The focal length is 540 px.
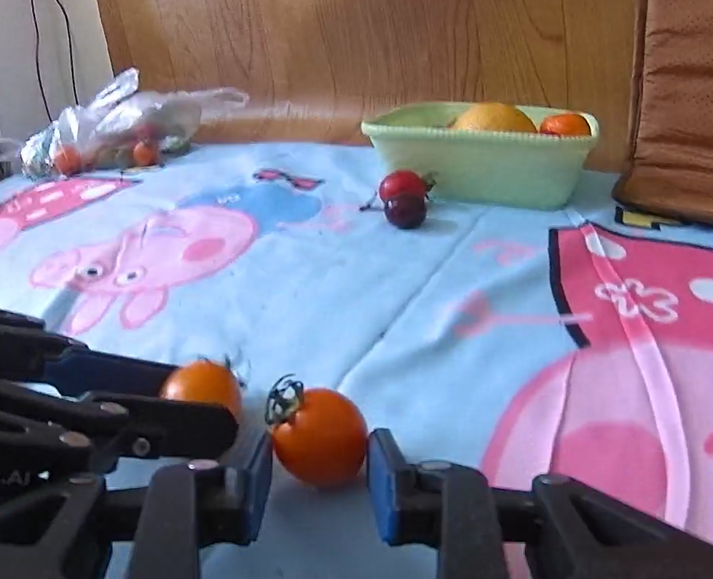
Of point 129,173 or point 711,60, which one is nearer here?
point 711,60

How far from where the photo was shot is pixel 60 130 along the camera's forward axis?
60.0 cm

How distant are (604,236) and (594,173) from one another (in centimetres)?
16.7

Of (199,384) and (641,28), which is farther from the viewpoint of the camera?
(641,28)

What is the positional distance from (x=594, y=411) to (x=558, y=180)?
8.34 inches

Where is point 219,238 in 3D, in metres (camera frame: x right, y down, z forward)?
(-0.092, -0.035, 0.357)

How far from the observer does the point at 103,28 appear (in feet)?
2.42

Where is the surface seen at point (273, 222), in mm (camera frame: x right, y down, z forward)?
(-57, -47, 374)

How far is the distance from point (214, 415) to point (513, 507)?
0.09 m

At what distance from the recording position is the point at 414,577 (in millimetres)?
135

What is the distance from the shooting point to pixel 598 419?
0.581 ft

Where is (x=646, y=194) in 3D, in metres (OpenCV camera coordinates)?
(0.216, -0.072, 0.359)

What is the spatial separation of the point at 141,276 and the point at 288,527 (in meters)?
0.22

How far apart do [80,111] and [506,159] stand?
0.54 m

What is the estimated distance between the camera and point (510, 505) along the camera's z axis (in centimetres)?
8.6

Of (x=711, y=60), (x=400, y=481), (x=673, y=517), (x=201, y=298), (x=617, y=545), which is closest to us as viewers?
(x=617, y=545)

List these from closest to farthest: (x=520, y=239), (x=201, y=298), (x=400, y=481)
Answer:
(x=400, y=481)
(x=201, y=298)
(x=520, y=239)

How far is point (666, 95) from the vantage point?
0.42 metres

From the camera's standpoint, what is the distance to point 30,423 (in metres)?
0.11

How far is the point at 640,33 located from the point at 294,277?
0.39m

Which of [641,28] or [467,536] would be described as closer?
[467,536]

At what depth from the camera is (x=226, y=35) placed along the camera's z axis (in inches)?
25.38

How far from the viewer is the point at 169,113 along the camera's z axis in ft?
2.00
